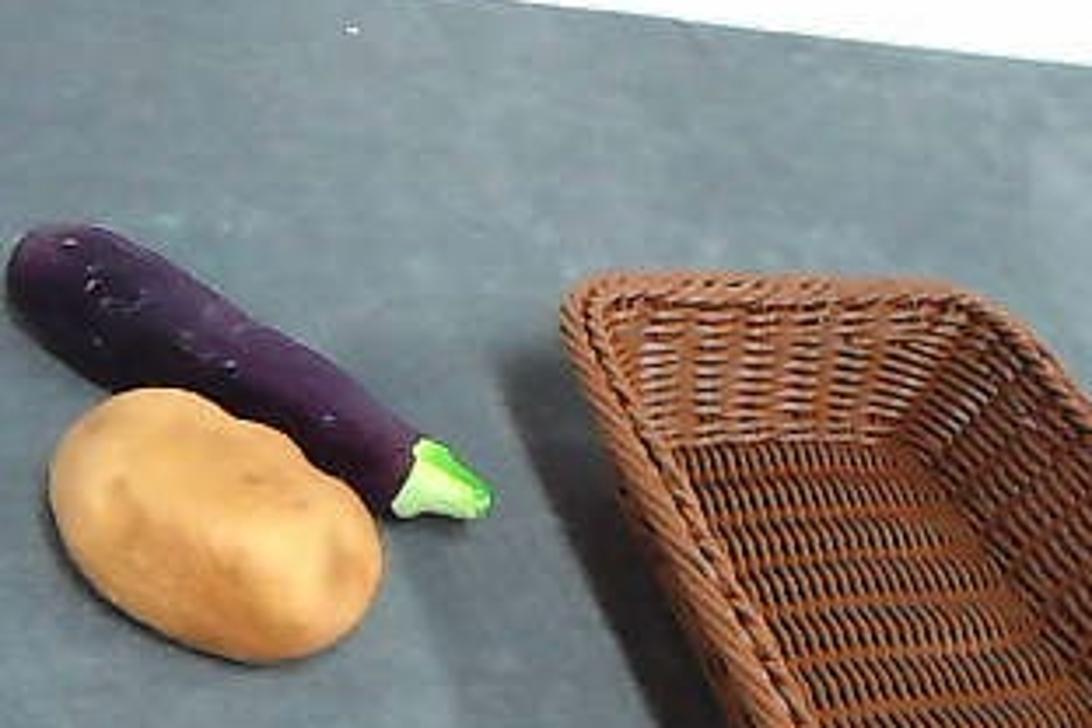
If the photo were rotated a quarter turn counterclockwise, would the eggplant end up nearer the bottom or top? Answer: Bottom.
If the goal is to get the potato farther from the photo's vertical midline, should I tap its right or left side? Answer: Right.
